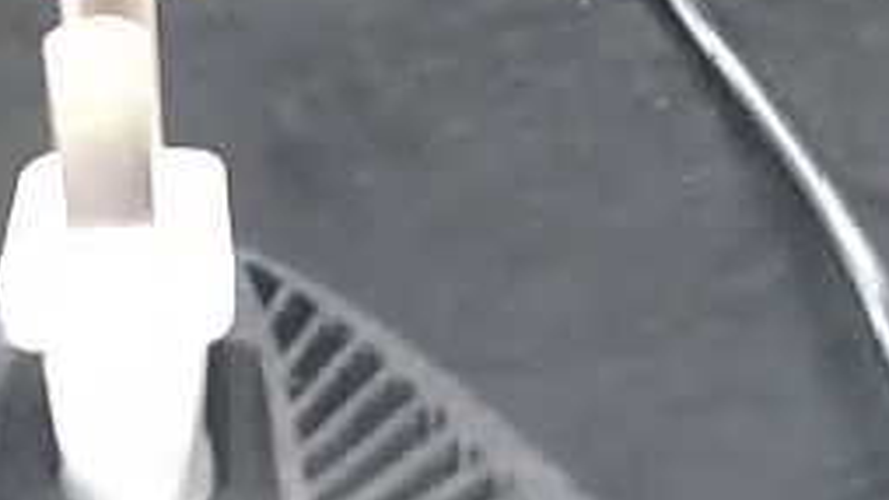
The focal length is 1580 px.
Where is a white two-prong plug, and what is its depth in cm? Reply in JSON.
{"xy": [117, 260], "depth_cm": 11.8}
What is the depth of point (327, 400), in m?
0.108
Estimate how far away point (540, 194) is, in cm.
19.6
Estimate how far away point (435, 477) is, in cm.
10.0
